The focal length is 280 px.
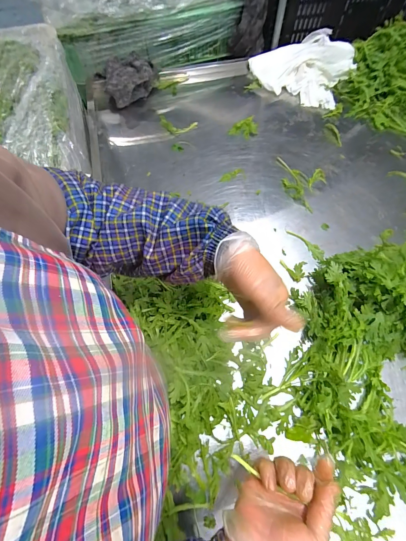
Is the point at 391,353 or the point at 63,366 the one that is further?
the point at 391,353

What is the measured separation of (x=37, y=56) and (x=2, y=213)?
606mm

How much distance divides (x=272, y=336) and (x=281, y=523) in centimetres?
24.3

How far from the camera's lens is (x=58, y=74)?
55.6 cm

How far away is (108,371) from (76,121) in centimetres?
67.9

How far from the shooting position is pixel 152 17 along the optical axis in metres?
0.727

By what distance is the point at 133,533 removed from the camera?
17.5cm

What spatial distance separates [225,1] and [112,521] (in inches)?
42.89

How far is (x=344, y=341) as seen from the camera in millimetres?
421

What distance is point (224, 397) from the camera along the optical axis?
40.7cm

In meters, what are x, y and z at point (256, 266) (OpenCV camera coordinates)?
(0.056, -0.004, 0.290)

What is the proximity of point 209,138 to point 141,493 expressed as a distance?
69.7 cm

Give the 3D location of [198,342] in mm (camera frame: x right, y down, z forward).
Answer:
(-8, 113, 432)

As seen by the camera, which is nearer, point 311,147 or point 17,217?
point 17,217

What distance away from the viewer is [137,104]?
0.765 m

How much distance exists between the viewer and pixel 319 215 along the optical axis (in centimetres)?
57.9

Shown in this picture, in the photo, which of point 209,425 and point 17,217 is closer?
point 17,217

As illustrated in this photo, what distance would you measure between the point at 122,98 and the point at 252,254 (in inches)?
25.98

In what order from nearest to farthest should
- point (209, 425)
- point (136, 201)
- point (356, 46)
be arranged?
1. point (136, 201)
2. point (209, 425)
3. point (356, 46)

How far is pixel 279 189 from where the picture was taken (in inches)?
24.13

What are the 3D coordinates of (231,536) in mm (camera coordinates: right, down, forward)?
(25, 239, 248)

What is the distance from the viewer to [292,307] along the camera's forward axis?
0.483m

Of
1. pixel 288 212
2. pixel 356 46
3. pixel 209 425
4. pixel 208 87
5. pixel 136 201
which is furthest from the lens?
pixel 208 87
